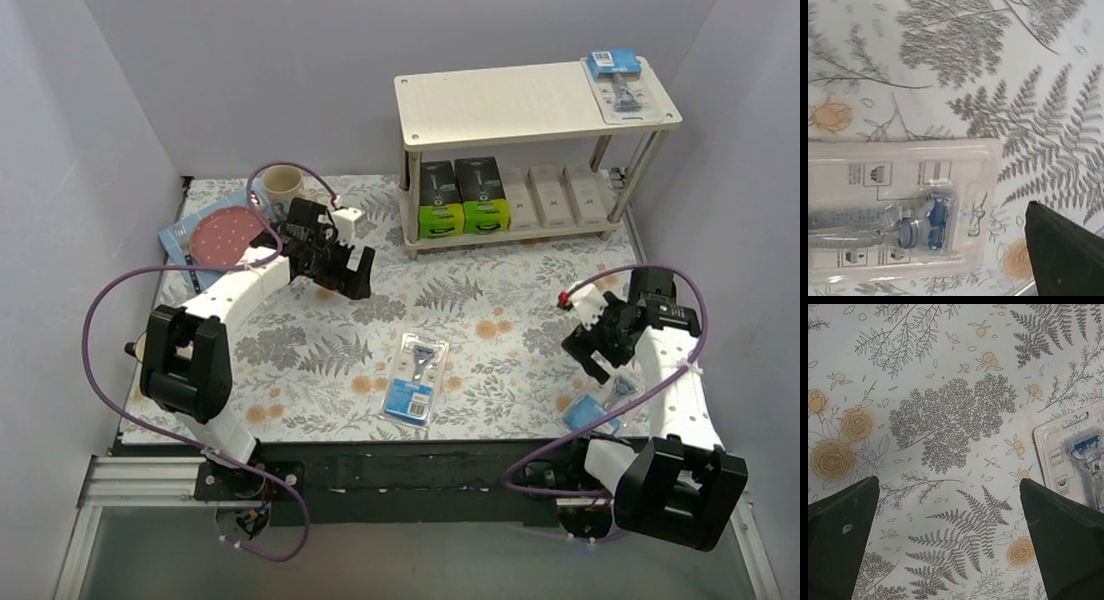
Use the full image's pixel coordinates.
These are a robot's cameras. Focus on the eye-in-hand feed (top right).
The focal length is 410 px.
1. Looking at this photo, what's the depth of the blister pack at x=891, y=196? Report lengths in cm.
I'd say 25 cm.
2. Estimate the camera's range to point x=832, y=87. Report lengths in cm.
That's 20 cm.
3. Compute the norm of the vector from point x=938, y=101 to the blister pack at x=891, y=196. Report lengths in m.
About 0.07 m, straight-line.
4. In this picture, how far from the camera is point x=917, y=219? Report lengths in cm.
26 cm.
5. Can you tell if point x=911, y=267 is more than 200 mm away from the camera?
yes
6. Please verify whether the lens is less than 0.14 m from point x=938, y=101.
no
